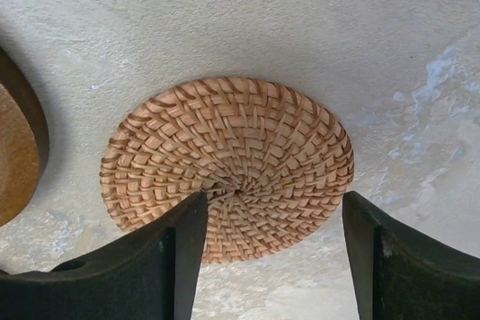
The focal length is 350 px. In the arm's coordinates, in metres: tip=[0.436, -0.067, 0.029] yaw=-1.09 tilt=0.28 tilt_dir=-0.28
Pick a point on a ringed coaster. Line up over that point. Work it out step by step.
Ringed coaster: pixel (248, 141)
Spot straight below the gripper: (270, 183)
Offset right in the picture ~ -0.008 m
Offset up in the picture ~ 0.023 m
Picture right, in the arm's axes = (cos(yaw), sin(yaw)) = (cos(-1.09), sin(-1.09)) = (0.462, -0.887)
Picture up, in the arm's axes = (-sin(yaw), cos(yaw)) = (0.887, 0.462)
Move = offset right * picture right + offset up * picture up = -0.008 * (0.462, -0.887) + 0.023 * (0.887, 0.462) = (0.017, 0.018) m
Goal = tip + move = (0.436, -0.067) + (0.017, 0.018) = (0.453, -0.049) m
Distance to move = sqrt(0.017**2 + 0.018**2) = 0.025 m
Already lined up (within 0.02 m)? 0.025 >= 0.02, so no
